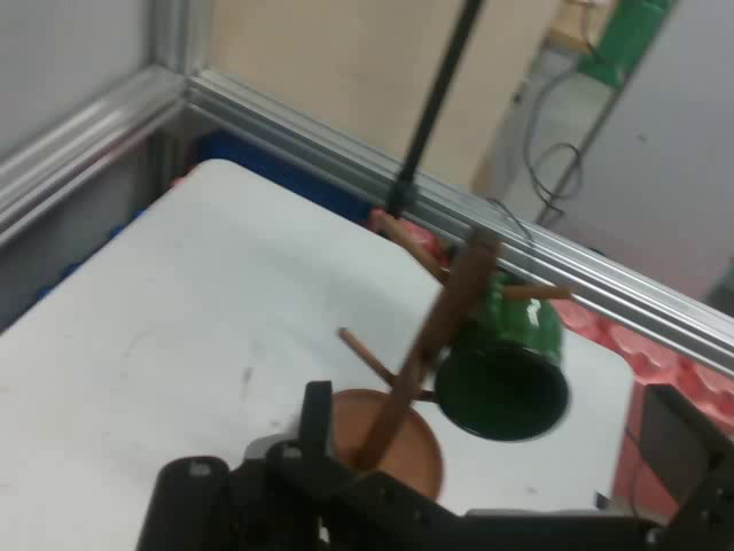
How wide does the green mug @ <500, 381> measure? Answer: 3.1 inches
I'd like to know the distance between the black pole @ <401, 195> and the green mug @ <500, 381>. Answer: 17.3 inches
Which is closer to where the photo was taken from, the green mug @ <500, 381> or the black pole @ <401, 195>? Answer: the green mug
